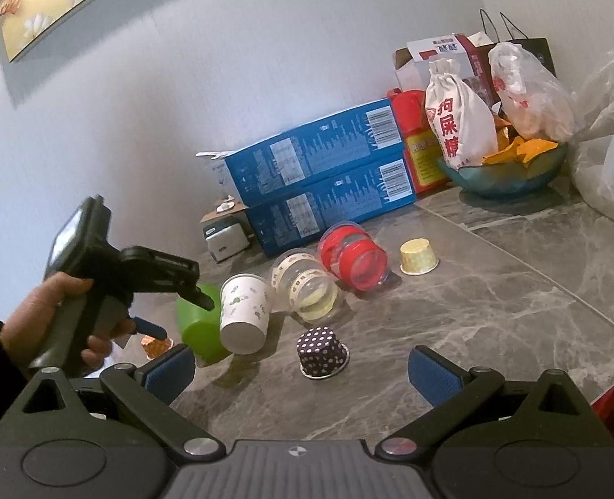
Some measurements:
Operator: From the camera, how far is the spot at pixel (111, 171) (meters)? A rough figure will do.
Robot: approximately 0.76 m
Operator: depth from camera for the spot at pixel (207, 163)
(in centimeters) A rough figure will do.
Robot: approximately 79 cm
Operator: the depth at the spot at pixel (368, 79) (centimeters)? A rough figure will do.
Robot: approximately 76 cm
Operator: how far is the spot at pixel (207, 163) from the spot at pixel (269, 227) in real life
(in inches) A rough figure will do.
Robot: approximately 12 in
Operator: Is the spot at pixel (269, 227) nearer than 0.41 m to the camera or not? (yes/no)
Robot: no
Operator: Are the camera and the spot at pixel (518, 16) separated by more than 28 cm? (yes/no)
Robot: yes
